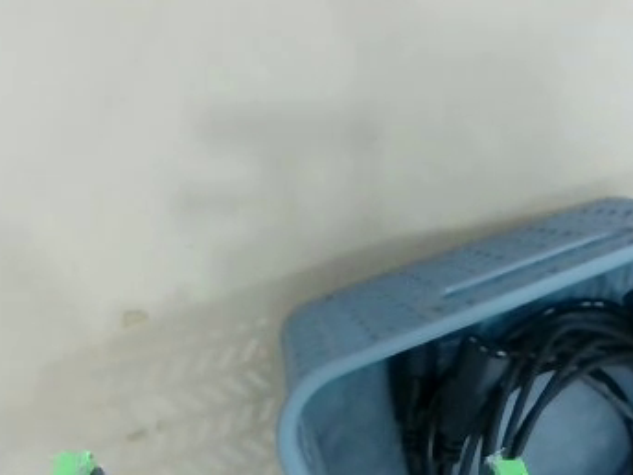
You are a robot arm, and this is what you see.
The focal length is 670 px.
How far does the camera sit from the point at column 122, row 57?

around 292 mm

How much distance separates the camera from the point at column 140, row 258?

around 303 mm

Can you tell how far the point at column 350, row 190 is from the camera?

around 312 mm

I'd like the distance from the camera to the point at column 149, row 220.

around 302 mm

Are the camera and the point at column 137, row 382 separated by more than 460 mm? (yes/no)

no

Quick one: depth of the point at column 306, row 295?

around 315 mm

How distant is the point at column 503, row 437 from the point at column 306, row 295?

around 112 mm

